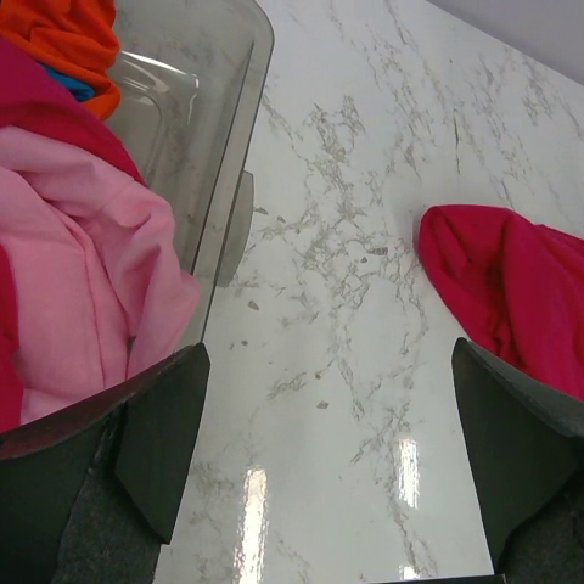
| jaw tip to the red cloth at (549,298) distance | 41 cm |
